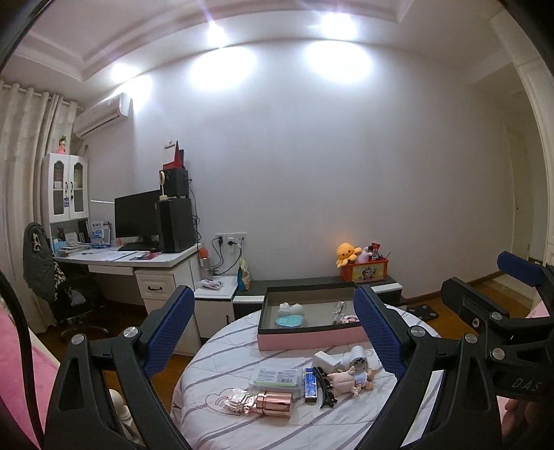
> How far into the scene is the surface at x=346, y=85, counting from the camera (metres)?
1.42 m.
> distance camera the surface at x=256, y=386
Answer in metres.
0.28 m.
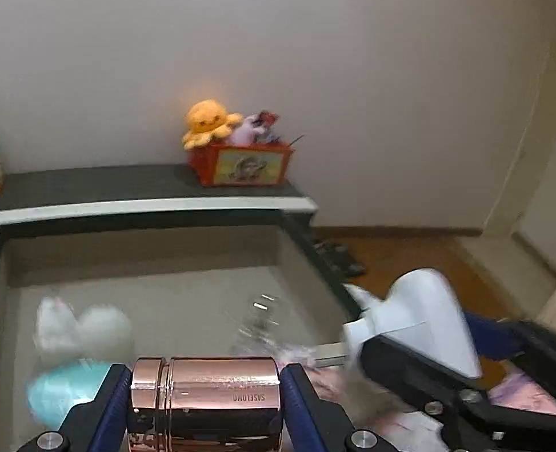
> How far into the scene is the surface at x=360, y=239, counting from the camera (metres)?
2.05 m.
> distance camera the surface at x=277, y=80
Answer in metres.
1.31 m.
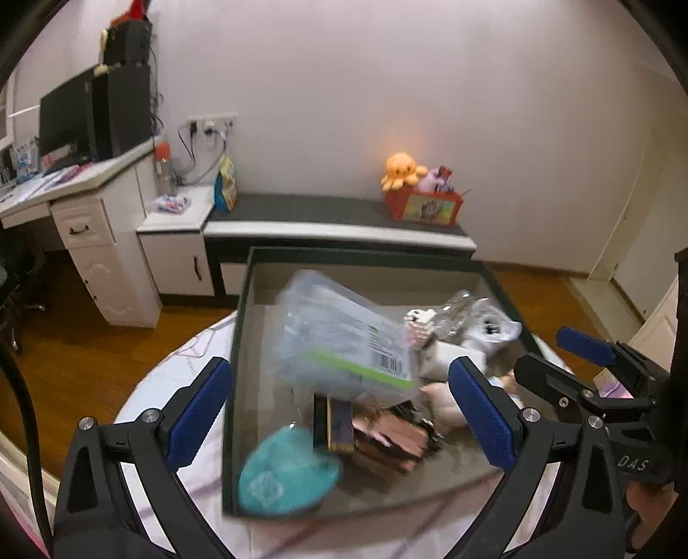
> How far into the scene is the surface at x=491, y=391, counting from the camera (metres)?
0.07 m.
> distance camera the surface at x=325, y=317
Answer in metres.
0.13 m.
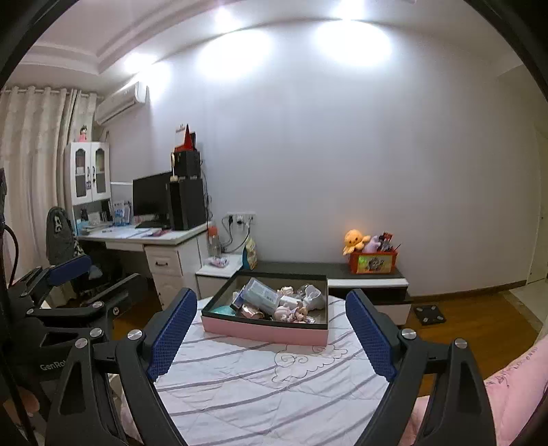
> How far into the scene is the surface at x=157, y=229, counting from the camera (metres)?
1.52 m.
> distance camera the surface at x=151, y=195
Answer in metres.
1.60 m.
